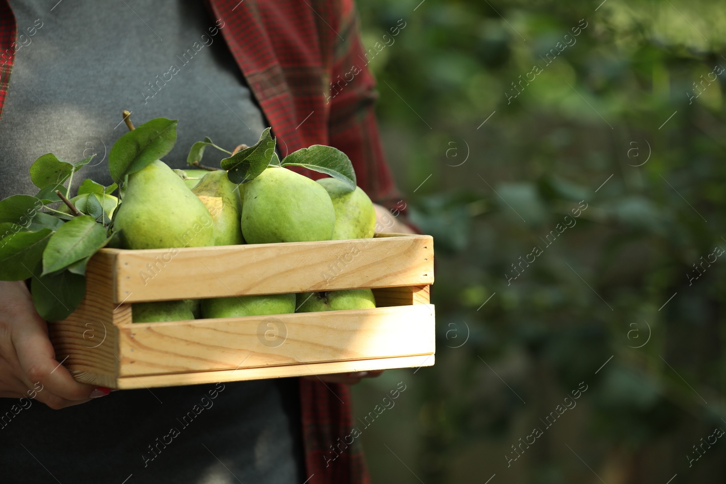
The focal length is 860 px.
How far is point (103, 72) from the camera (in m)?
0.848
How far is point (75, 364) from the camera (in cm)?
71.0
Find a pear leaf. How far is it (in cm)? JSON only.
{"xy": [324, 163], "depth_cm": 78.0}
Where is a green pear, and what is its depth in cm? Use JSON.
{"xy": [162, 212], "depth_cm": 67.5}
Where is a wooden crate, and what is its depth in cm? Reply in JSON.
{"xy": [252, 336], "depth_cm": 67.5}
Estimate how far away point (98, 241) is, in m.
0.666
